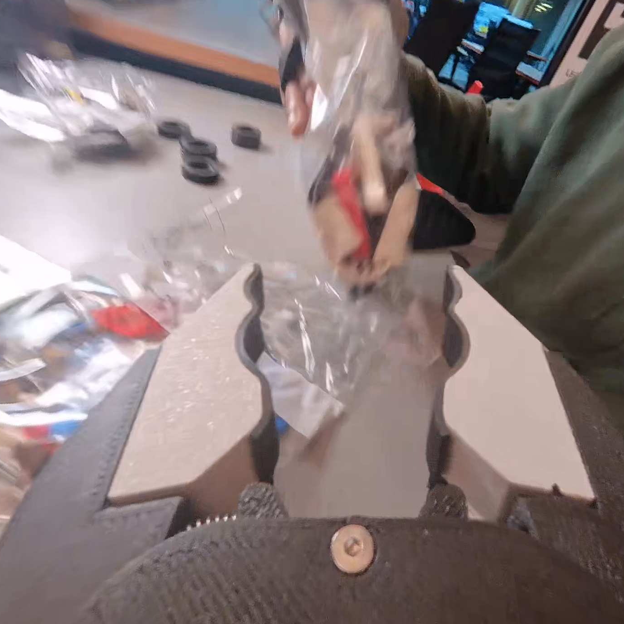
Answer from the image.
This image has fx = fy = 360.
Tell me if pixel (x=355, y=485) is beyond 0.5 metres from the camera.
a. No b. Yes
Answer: a.
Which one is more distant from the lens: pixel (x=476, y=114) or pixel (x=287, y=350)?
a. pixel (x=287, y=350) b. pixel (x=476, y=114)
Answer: b.
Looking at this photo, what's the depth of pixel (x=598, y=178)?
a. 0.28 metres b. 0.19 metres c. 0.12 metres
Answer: a.
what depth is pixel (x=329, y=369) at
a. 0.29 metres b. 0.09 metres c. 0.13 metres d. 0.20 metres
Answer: a.
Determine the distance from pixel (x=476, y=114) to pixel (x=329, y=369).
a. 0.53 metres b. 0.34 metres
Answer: b.
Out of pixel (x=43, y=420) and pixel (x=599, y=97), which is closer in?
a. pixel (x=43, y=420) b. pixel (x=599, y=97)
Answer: a.
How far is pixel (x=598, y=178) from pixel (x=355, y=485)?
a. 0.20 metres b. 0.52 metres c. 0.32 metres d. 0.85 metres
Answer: c.
